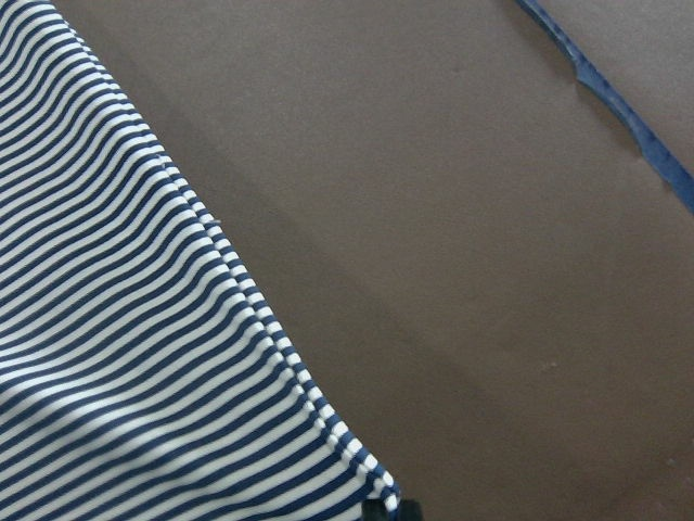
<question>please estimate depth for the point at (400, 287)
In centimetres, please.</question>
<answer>20.0 cm</answer>
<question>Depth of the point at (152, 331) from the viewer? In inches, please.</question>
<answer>7.3 in</answer>
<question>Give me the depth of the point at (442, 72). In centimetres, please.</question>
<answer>21.6 cm</answer>
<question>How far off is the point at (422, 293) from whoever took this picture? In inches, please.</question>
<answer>7.8 in</answer>
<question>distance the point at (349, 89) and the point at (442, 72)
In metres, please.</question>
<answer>0.041 m</answer>
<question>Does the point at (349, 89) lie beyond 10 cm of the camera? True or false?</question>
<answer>true</answer>
